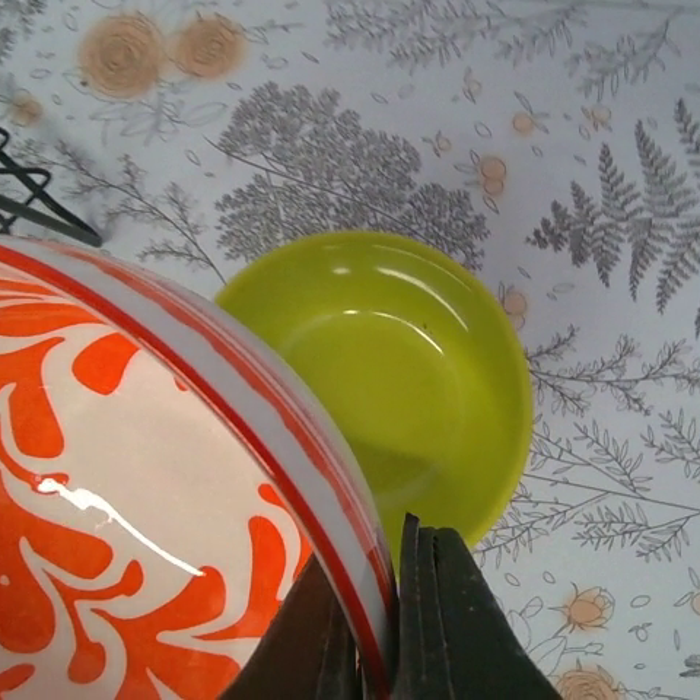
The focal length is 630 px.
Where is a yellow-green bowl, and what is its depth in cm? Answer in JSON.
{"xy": [374, 314], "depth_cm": 23.4}
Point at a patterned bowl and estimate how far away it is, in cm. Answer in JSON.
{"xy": [29, 436], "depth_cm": 12.5}
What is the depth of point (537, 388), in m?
0.270
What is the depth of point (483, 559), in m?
0.270
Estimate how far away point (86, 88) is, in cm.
28.8
